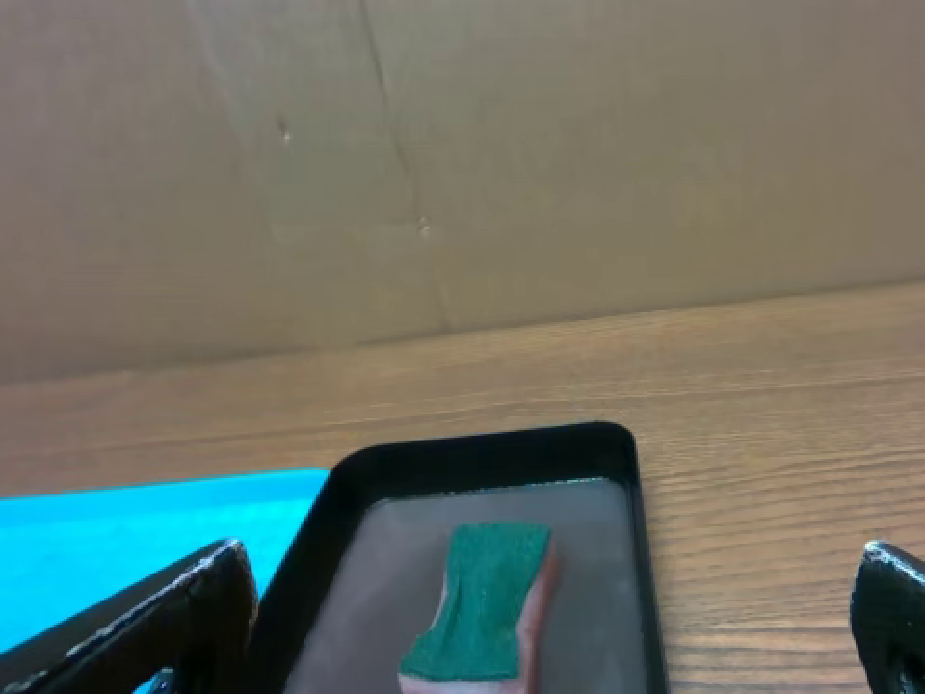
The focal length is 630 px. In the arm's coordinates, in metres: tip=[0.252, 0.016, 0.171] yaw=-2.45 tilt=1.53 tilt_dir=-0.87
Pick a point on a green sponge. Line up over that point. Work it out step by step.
Green sponge: pixel (463, 648)
Going straight down, the gripper lands: below the image
Gap right in the image ~ -0.063 m
Gap up in the image ~ 0.115 m
Image right, in the arm's axes = (cos(yaw), sin(yaw)) = (cos(-2.45), sin(-2.45)) = (-0.770, -0.638)
Image up, in the arm's axes = (-sin(yaw), cos(yaw)) = (0.638, -0.770)
Move = gap right * image right + gap up * image up = -0.063 * (-0.770, -0.638) + 0.115 * (0.638, -0.770) = (0.122, -0.048) m
Goal = tip + move = (0.252, 0.016) + (0.122, -0.048) = (0.374, -0.032) m
Length of the move = sqrt(0.122**2 + (-0.048)**2) = 0.131 m
Already lined up (within 0.02 m)? 0.131 >= 0.02, so no
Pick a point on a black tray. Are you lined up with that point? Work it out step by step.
Black tray: pixel (351, 598)
Going straight down, the gripper lands: below the image
Gap right in the image ~ -0.139 m
Gap up in the image ~ 0.172 m
Image right, in the arm's axes = (cos(yaw), sin(yaw)) = (cos(-2.45), sin(-2.45)) = (-0.770, -0.638)
Image up, in the arm's axes = (-sin(yaw), cos(yaw)) = (0.638, -0.770)
Move = gap right * image right + gap up * image up = -0.139 * (-0.770, -0.638) + 0.172 * (0.638, -0.770) = (0.217, -0.044) m
Goal = tip + move = (0.252, 0.016) + (0.217, -0.044) = (0.469, -0.028) m
Length of the move = sqrt(0.217**2 + (-0.044)**2) = 0.221 m
Lined up (within 0.02 m)? 0.221 >= 0.02, so no
